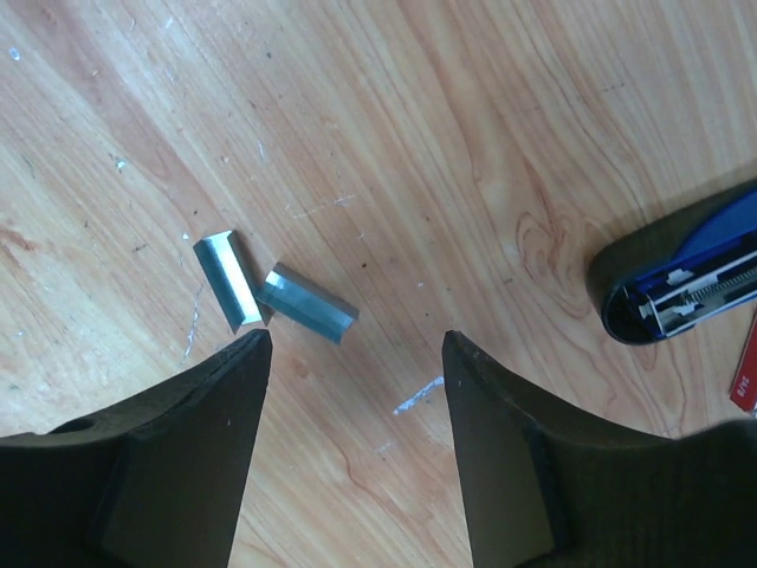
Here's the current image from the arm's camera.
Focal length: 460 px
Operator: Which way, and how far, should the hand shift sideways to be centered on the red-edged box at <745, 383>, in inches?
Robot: right by 6 in
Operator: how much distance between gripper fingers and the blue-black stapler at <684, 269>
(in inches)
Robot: approx. 4 in
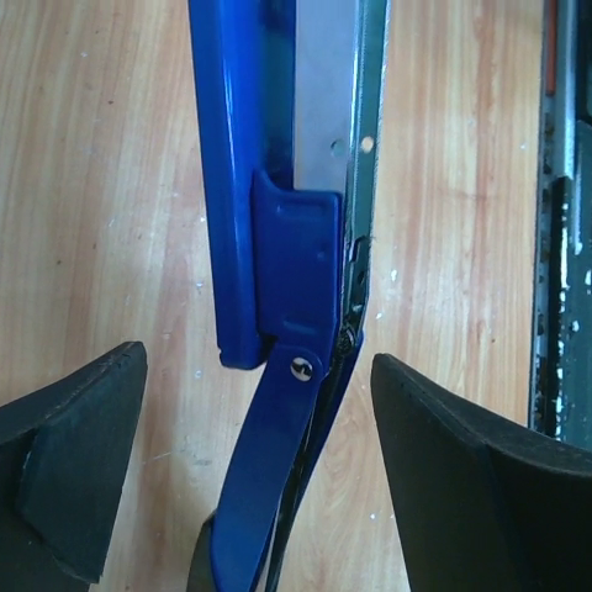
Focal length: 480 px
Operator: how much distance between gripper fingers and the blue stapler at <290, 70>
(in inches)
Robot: approx. 3 in
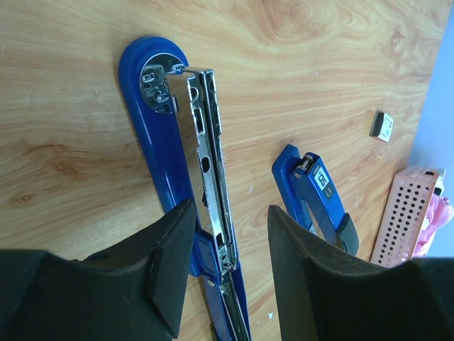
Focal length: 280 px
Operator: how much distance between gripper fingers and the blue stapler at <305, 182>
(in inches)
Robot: approx. 4 in
